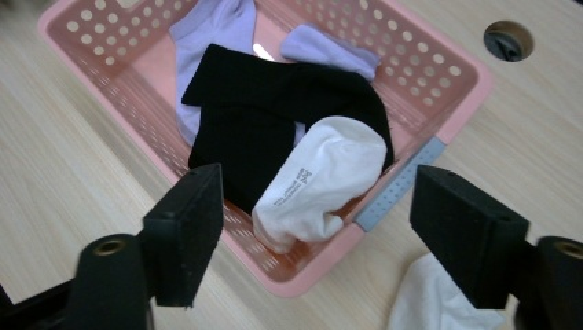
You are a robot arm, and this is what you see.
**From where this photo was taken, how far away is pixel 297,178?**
10.1 in from the camera.

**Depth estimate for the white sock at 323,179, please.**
Roughly 9.9 in from the viewpoint.

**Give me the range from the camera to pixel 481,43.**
It's roughly 12.0 in from the lens.

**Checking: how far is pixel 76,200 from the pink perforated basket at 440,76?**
Roughly 13.5 in.

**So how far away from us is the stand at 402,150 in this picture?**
This photo doesn't show any stand.

